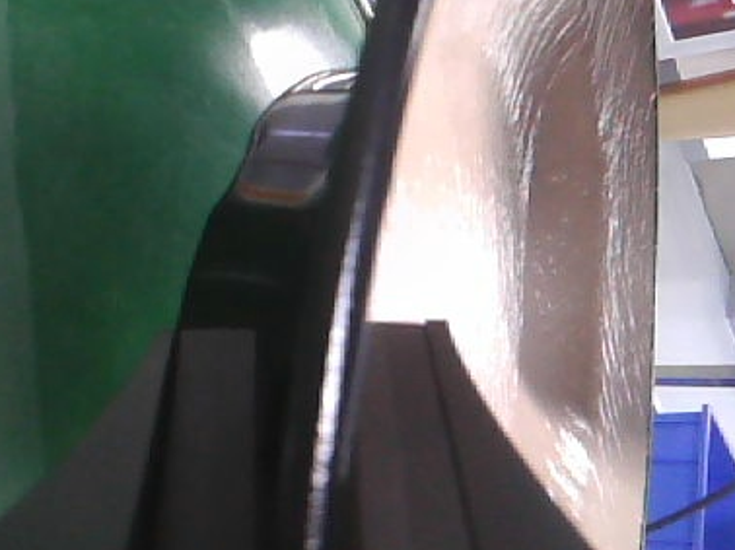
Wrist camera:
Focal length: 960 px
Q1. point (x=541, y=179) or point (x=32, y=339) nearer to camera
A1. Point (x=541, y=179), by the look of it.

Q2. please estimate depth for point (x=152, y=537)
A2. Point (x=152, y=537) sits about 7.8 centimeters away.

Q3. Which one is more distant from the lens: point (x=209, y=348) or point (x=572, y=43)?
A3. My answer is point (x=572, y=43).

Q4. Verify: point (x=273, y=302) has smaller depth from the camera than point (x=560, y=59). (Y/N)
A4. Y

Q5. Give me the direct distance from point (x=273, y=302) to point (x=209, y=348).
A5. Estimated: 0.9 centimeters.

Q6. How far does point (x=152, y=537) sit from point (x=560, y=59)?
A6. Around 16.4 centimeters, point to point.

